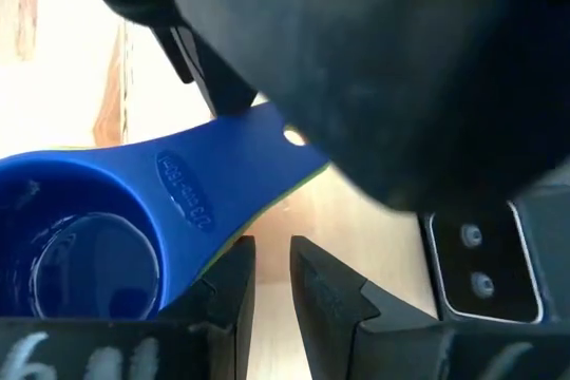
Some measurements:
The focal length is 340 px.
Q1. does the gripper need to shift left to line up with the dark blue cup
Answer yes or no.
A1. Yes

Q2. Teleop check — nudging the hand 4.8cm forward, would it still be short of the dark blue cup? Answer yes or no.
A2. No

